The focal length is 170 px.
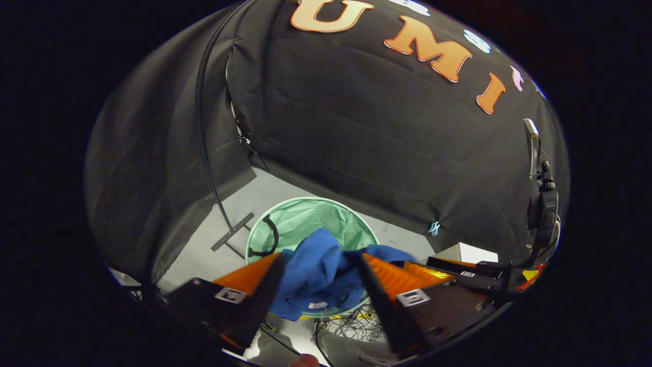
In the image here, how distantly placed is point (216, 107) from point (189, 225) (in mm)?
723

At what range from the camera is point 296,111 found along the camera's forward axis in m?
0.681

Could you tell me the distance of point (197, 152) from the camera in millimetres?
602

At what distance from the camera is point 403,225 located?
1067 mm

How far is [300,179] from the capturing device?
3.256 feet

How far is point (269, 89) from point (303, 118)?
24.3 cm

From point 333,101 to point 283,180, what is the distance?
0.646 metres

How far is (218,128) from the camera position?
64.9 cm

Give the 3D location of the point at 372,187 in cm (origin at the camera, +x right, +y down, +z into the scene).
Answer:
(27.8, 2.0, 92.9)

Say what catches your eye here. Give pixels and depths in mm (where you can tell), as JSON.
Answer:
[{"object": "round green laundry hamper", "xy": [286, 229]}, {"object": "blue knitted garment", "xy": [319, 269]}, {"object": "thin black stand pole", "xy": [203, 144], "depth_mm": 300}]

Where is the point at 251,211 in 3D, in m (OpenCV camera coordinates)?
(-0.414, 0.170, 0.842)

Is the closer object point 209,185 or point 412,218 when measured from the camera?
point 209,185

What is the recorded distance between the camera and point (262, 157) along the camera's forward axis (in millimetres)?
968

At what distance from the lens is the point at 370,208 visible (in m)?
1.048

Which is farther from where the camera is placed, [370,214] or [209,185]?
[370,214]

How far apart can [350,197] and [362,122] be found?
1.847ft

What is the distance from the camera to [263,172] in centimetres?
103.4

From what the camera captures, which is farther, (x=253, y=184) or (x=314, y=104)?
(x=253, y=184)
